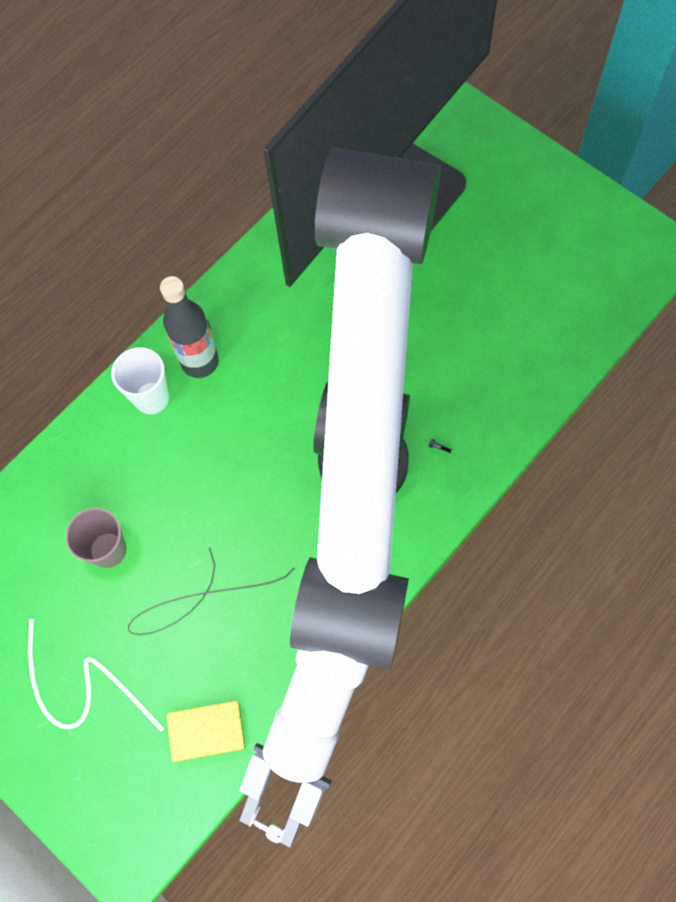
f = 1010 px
Is the sponge @ 206,731 nearer to the camera than the key @ 270,831, or the other way round?
a: the key
b: the sponge
Answer:
a
The spot at pixel 615,447 — depth?
a: 4 feet
b: 3 feet
c: 12 feet
d: 7 feet
Answer:
d
From the camera, how far is the monitor @ 376,110?
a: 1 foot
b: 3 feet
c: 8 feet
d: 5 feet
Answer:
d
Depth-wise, the spot at pixel 149,204 or the cup @ 96,538: which comes first?
a: the cup @ 96,538
b: the spot at pixel 149,204
Answer:
a
Compute the norm of the vector from the monitor @ 376,110 to the sponge @ 206,731.
a: 1 foot
b: 3 feet
c: 6 feet
d: 12 feet
Answer:
b
What distance is the spot at pixel 498,737 from the camera at?
a: 7 feet
b: 14 feet
Answer:
a
What's the distance to the spot at pixel 34,186 from the camera position?
a: 8 feet
b: 12 feet
Answer:
a
how far the cup @ 96,538 from the spot at pixel 149,204
a: 1 foot
b: 4 feet
c: 2 feet
Answer:
b
